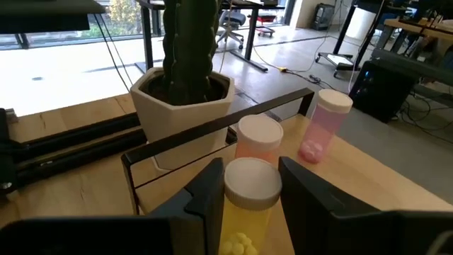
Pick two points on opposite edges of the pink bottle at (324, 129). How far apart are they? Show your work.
Actual size ≈ 6.5 cm
Edges: (313, 163), (337, 92)
Size in pixels = √((337 - 313)² + (163 - 92)²) = 75 px
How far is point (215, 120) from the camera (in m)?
0.178
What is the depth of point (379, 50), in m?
2.380
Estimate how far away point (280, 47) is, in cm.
386.6
